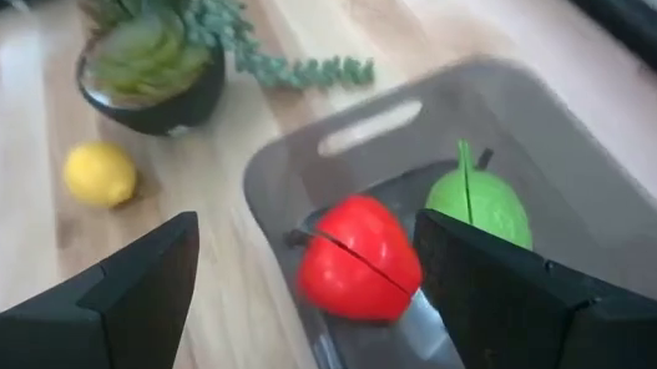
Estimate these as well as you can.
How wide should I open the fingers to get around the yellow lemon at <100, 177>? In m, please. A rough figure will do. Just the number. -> 0.05
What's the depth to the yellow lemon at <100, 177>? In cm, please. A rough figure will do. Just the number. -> 26
